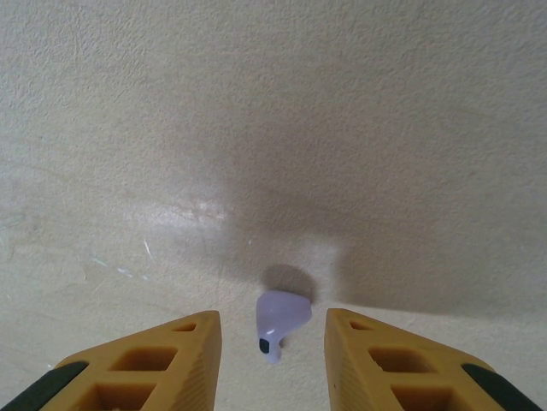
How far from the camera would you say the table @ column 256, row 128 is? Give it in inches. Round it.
3

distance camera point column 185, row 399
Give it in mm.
61

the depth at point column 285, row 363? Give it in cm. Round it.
12

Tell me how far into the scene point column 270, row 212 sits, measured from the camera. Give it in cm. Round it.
9

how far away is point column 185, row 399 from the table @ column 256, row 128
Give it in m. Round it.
0.06

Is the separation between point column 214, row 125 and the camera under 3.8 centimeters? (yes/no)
no

